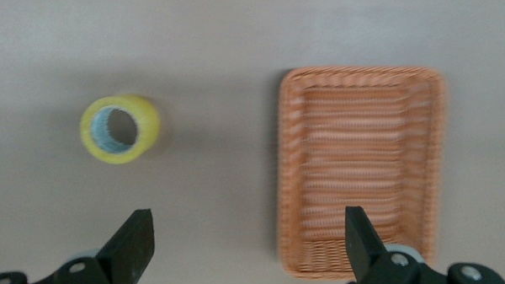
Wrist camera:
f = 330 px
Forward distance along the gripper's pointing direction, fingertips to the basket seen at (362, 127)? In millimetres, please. Something like 377mm.
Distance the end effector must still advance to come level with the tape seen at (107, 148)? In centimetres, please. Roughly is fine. Close to 36cm.
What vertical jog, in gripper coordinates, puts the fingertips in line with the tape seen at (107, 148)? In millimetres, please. The gripper's vertical error to the tape seen at (107, 148), expressed in its own frame, is 70mm down.
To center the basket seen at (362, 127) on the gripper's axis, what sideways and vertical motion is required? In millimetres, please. It's 166mm to the right and 39mm down in the gripper's frame.
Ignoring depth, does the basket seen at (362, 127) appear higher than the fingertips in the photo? Yes.
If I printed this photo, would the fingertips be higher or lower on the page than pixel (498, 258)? The fingertips are higher in the photo.
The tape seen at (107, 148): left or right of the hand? For the tape seen at (107, 148), it's left.
